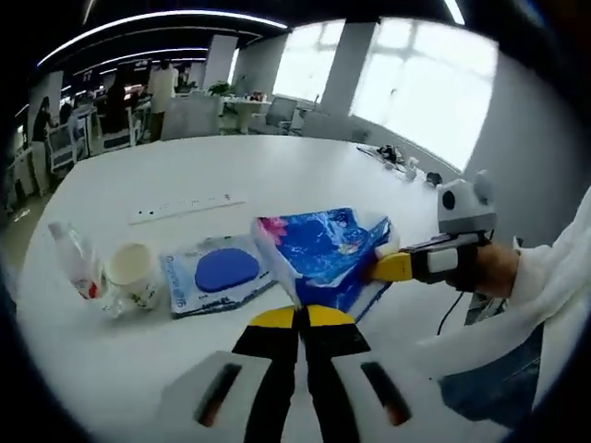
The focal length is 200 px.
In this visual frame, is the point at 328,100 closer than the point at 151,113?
No

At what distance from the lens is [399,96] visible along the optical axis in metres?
1.852

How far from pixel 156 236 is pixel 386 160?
1.428 m

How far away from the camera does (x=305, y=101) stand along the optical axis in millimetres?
3147

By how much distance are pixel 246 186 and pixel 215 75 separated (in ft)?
18.754

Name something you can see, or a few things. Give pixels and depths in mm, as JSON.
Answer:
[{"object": "white table", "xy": [185, 185], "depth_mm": 465}, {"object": "blue pad packet", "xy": [217, 277], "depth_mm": 273}, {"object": "blue plastic bag", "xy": [324, 254], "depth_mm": 149}]

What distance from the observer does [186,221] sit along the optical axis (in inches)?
14.25

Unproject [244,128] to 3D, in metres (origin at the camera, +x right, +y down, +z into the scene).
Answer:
(-1.071, -1.660, 3.209)

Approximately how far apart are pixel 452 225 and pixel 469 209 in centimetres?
3.5

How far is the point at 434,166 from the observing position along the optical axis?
1.730 m

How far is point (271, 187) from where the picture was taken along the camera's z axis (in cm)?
55.6

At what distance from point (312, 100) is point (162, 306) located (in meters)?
3.625

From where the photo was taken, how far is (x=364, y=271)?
0.169 m

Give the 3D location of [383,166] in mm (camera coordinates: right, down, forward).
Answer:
(498, -321, 1095)

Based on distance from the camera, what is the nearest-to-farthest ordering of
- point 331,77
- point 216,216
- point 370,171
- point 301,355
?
point 301,355
point 216,216
point 370,171
point 331,77

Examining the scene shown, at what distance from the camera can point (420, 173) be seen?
1370 mm

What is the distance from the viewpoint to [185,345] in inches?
7.20

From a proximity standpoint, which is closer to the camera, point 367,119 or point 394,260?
point 394,260
